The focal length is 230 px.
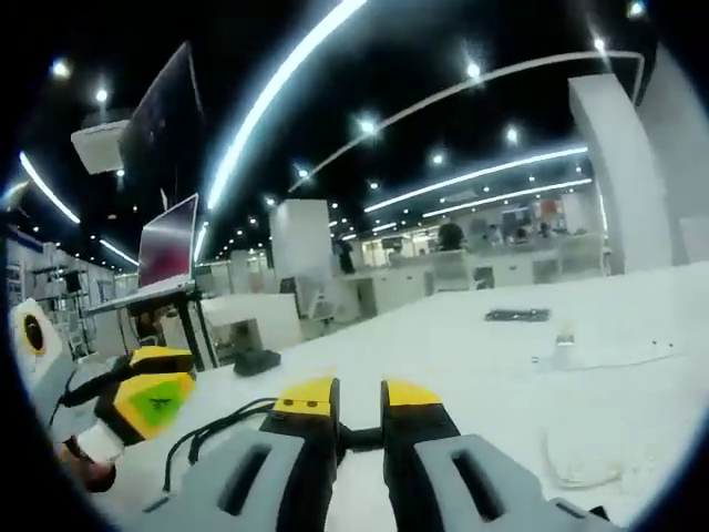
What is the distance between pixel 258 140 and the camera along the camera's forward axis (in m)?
2.735

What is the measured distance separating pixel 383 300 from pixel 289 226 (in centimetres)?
246.8

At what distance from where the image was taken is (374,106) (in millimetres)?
2545

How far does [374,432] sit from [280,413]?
173 millimetres

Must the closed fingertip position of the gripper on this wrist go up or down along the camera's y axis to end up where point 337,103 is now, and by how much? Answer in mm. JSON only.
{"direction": "up", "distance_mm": 2097}

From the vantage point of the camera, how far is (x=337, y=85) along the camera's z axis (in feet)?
6.863

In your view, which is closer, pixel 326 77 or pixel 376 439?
pixel 376 439

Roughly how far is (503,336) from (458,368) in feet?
0.443

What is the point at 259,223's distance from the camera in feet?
15.611

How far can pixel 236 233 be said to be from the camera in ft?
15.413

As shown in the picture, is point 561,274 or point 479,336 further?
point 561,274

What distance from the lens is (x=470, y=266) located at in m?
2.132

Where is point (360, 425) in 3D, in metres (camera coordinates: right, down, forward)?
(-0.009, 0.171, 0.211)

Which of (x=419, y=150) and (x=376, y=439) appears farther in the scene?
(x=419, y=150)

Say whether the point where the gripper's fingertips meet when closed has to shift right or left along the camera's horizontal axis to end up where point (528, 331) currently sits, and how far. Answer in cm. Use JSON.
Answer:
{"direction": "right", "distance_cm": 28.4}

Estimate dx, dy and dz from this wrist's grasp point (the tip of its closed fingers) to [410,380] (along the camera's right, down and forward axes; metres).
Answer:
(0.047, 0.104, 0.169)

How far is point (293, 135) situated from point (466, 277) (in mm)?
2927

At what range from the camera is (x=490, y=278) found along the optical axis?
205.4 centimetres

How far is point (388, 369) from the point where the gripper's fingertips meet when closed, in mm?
243

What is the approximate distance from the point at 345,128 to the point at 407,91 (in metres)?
1.050

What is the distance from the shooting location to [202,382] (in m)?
0.316

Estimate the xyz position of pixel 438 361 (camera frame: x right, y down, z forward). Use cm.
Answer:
(11.0, 15.1, 33.9)

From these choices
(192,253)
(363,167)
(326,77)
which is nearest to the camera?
(192,253)

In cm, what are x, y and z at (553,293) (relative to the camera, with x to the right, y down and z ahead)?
(54.5, 7.9, 53.1)

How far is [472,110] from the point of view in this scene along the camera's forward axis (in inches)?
100.72

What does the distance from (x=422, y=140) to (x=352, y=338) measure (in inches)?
148.46

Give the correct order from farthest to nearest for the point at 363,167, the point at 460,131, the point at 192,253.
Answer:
the point at 363,167 → the point at 460,131 → the point at 192,253
